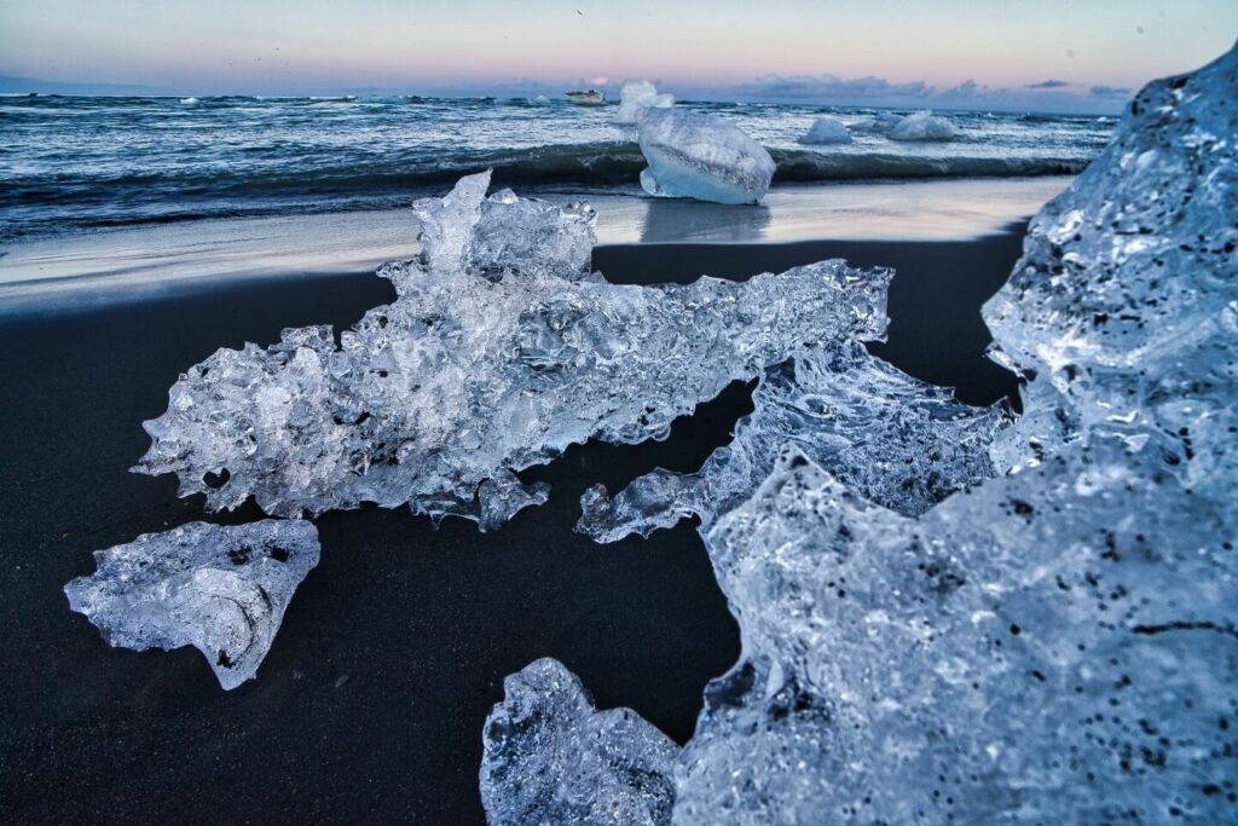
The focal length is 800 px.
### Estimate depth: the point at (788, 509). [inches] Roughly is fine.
Looks like 25 inches.

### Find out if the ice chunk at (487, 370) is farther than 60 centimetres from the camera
Yep

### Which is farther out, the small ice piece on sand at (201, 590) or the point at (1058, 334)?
The small ice piece on sand at (201, 590) is the more distant one.

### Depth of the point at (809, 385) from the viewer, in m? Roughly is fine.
1.07 metres, roughly.

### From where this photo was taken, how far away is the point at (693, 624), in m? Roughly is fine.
Around 0.83 metres.

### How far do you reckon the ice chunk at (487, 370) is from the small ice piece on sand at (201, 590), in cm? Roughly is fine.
About 45 centimetres, straight-line.

